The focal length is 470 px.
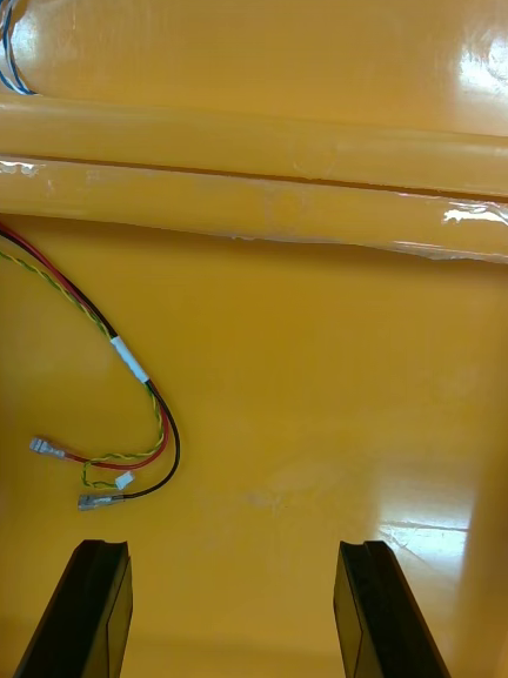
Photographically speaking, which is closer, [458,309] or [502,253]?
[502,253]

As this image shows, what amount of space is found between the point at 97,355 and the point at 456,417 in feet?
0.549

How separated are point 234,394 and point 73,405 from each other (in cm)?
7.6

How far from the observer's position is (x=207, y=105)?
0.582ft

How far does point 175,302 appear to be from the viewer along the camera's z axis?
201mm

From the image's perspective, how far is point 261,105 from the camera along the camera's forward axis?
0.177 m

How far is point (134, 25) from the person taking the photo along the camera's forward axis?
0.169 m

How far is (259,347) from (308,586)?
135mm

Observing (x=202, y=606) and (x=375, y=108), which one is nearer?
(x=375, y=108)

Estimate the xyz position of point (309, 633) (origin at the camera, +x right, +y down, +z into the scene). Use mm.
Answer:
(30, 161, 256)

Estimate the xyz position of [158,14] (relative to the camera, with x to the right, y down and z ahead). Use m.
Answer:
(-0.036, -0.121, 0.168)

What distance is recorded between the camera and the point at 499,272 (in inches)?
7.77

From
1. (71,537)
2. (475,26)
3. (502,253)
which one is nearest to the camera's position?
(502,253)

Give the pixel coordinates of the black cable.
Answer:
(176,434)

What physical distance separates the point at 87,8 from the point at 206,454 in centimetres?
19.1

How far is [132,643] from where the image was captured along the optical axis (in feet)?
0.846

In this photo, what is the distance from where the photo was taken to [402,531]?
236mm

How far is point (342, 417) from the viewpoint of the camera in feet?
0.713
